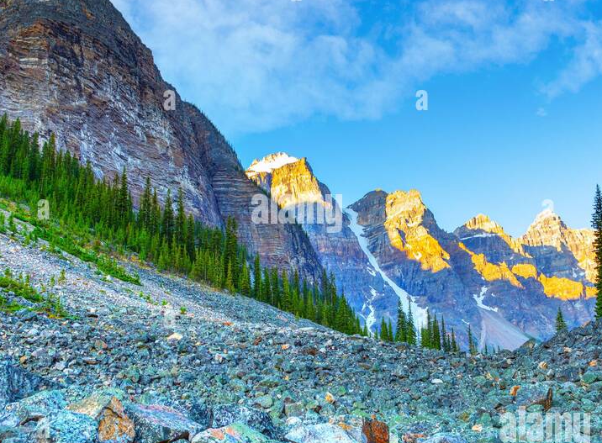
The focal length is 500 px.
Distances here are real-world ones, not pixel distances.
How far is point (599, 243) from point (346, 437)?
59771 mm

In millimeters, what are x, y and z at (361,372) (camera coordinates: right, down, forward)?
(2549, 6494, 20943)

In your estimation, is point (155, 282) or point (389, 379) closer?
point (389, 379)

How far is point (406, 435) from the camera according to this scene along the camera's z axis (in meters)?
12.6

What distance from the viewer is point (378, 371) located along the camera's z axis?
2162 cm

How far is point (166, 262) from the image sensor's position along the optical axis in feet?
218

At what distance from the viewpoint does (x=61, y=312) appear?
68.6 feet

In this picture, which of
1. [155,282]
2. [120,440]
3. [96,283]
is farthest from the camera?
[155,282]

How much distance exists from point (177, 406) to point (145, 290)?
32.9 m

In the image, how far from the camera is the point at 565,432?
14.4 meters

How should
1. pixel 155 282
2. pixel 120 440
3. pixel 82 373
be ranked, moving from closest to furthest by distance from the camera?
pixel 120 440 < pixel 82 373 < pixel 155 282

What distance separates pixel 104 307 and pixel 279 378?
1228cm

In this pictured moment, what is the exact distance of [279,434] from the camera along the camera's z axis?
30.1 ft

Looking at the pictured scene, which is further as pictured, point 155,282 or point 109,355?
point 155,282

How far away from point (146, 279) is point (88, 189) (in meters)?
35.8

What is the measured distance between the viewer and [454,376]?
74.3 feet

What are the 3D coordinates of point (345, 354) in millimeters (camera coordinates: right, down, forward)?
(2121, 6358, 23373)

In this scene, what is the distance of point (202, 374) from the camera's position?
1684 cm

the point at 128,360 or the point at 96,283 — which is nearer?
the point at 128,360

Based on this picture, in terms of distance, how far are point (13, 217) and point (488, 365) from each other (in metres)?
40.4

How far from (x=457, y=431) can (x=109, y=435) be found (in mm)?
10528

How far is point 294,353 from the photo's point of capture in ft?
71.5

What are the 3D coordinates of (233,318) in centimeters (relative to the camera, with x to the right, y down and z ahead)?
(-586, 843, 4253)
